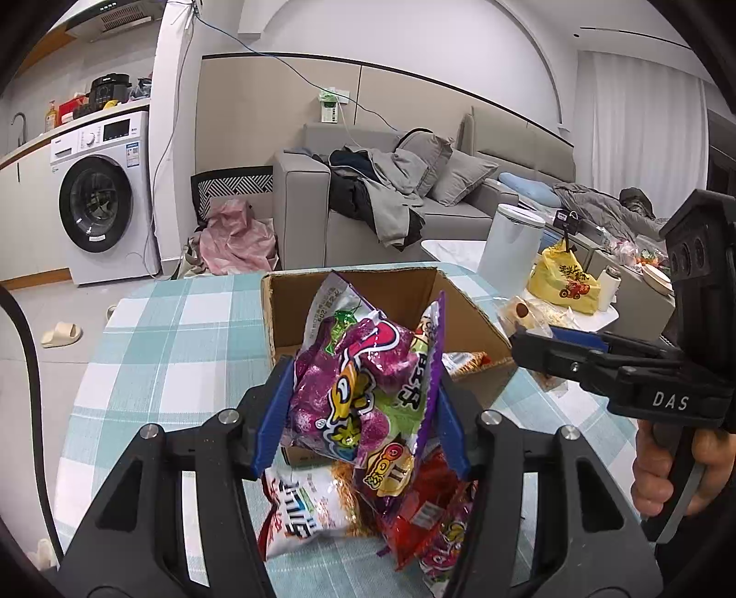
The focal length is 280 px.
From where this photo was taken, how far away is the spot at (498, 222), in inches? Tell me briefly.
Approximately 26.5 inches.
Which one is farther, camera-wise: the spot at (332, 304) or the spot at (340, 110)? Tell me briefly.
I think the spot at (340, 110).
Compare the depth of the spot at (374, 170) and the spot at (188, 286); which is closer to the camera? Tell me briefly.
The spot at (188, 286), by the look of it.
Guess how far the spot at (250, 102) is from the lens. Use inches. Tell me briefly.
63.7 inches from the camera.
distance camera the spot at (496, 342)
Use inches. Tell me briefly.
It's 9.7 inches away.
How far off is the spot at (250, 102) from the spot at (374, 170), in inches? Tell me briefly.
roughly 43.1 inches
